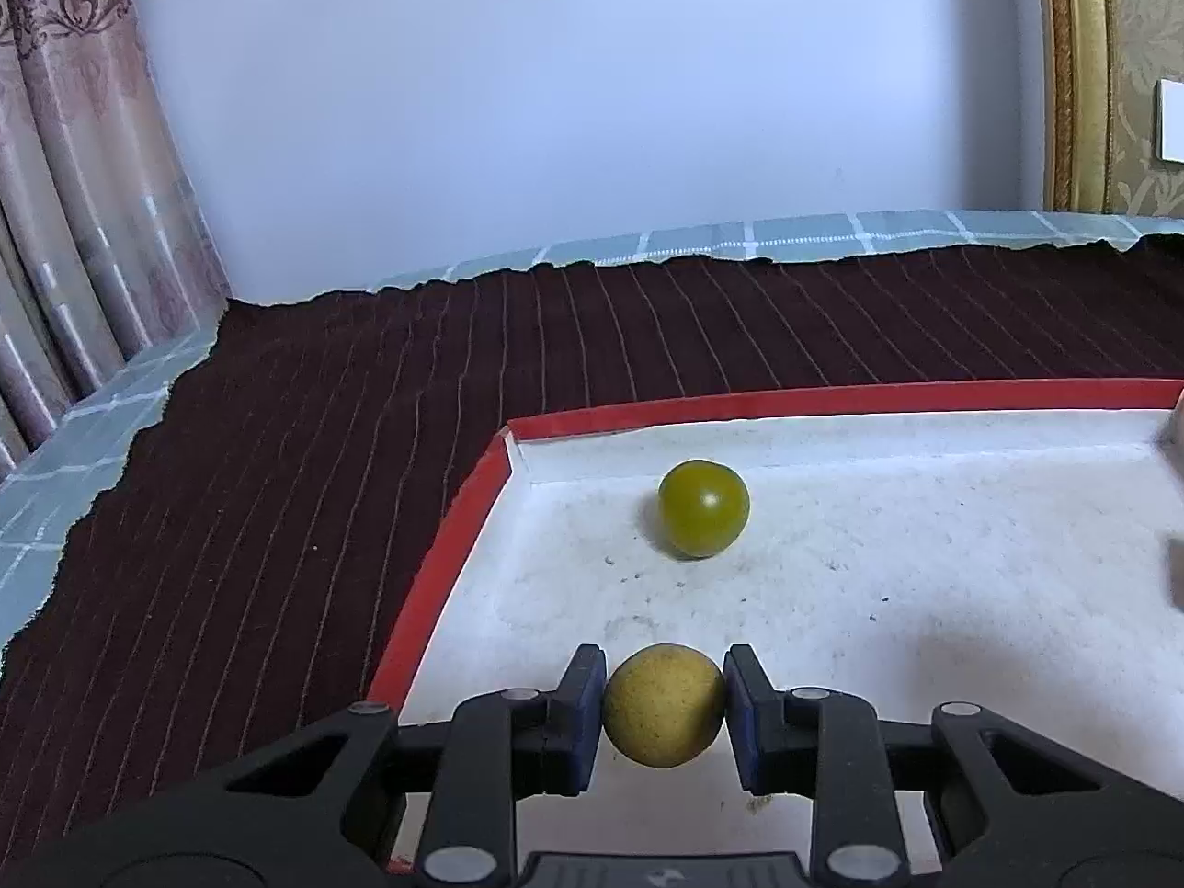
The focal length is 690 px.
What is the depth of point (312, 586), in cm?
27.5
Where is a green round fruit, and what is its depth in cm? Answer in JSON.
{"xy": [703, 508], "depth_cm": 23.9}
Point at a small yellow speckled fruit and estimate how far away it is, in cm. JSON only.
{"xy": [664, 706], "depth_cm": 12.5}
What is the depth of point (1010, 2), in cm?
52.9
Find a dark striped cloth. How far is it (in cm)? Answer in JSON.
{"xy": [303, 456], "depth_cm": 36.2}
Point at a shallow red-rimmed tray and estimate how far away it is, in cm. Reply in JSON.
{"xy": [450, 557], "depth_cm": 23.5}
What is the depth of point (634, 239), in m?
0.556
